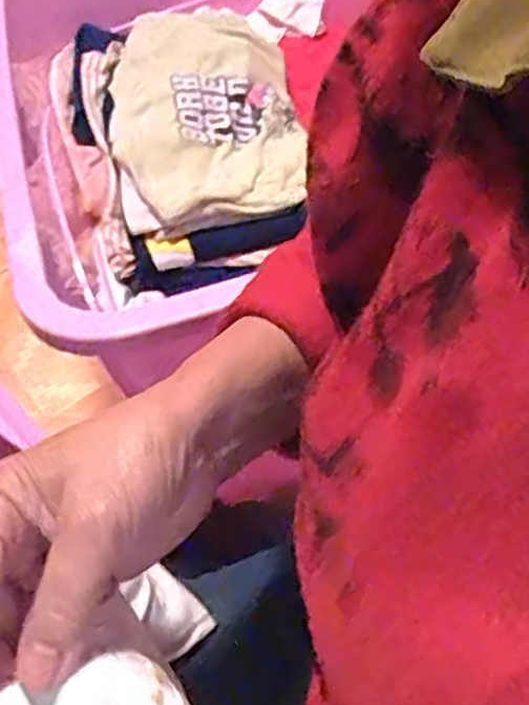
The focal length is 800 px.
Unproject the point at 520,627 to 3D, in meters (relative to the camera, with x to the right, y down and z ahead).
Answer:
(0.059, 0.063, 0.184)

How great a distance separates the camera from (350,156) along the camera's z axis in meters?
0.237

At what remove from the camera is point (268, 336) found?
342 millimetres

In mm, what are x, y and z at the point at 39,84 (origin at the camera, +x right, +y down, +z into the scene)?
(-286, -341, 1015)

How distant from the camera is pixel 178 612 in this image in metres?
0.409

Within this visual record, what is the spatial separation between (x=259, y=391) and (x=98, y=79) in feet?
2.681

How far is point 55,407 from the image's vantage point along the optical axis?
1141mm

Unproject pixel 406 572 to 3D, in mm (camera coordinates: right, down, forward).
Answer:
(38, 59, 215)

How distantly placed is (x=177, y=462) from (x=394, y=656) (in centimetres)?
11.2

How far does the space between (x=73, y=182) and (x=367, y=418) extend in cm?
84.2

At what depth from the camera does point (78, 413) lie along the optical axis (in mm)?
1145

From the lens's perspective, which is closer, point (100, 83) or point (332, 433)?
point (332, 433)

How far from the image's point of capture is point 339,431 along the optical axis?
0.822 feet

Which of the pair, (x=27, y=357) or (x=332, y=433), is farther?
(x=27, y=357)

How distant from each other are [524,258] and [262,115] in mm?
885

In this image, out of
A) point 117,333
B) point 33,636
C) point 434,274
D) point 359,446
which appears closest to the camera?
point 434,274

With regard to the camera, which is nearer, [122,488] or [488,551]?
[488,551]

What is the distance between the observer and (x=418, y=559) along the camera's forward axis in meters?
0.211

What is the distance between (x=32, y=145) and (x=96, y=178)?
0.305 ft

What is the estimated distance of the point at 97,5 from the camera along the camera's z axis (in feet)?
3.790

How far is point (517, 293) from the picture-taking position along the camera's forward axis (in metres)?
0.182

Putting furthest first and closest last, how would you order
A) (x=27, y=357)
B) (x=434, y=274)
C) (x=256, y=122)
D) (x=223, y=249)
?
1. (x=27, y=357)
2. (x=256, y=122)
3. (x=223, y=249)
4. (x=434, y=274)

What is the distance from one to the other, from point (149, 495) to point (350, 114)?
147 millimetres
